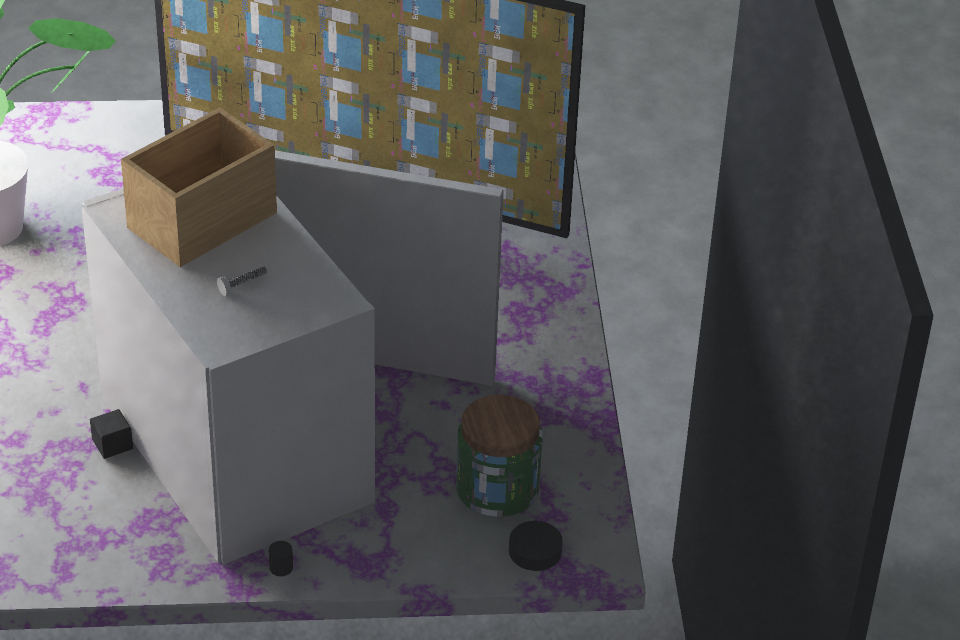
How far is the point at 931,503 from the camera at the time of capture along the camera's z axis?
372.1 cm

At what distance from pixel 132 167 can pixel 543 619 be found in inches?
56.81

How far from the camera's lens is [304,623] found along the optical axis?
137.63 inches

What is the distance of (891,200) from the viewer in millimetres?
2243

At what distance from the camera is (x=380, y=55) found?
8.452 feet

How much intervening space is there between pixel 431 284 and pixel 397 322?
0.240ft

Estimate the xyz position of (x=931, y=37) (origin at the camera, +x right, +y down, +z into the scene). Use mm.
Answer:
(908, -568, 4701)

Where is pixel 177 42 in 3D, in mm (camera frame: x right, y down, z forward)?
(-346, -317, 2670)

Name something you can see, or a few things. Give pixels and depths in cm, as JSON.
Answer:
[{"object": "cap", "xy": [280, 558], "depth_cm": 234.0}, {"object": "bolt", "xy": [227, 284], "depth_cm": 225.7}]

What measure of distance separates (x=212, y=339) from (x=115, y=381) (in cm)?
29.0

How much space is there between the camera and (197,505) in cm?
236.5

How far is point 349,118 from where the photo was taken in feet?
8.693

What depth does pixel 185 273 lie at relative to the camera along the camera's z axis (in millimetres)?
2293

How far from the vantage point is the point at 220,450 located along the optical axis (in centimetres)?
226.3

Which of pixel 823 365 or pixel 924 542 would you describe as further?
pixel 924 542

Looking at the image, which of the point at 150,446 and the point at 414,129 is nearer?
the point at 150,446

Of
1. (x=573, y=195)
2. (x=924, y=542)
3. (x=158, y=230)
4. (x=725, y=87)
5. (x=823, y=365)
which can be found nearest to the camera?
(x=158, y=230)

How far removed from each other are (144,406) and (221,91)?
0.454m
